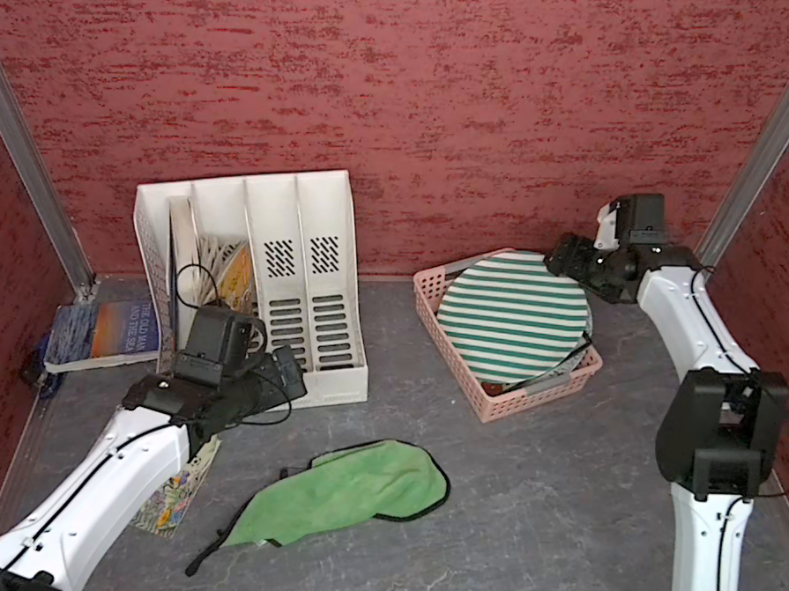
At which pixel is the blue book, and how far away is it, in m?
(73, 326), 1.134 m
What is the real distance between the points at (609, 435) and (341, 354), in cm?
46.0
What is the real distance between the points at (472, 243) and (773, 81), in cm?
52.3
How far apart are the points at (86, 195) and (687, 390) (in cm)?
98.8
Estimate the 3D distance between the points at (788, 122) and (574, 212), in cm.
33.9
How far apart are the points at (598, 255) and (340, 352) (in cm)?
44.9
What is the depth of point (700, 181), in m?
1.10
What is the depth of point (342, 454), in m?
0.98
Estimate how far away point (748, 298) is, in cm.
110.5
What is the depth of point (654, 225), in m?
0.83
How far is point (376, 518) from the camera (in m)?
0.92
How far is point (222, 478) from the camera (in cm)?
96.6
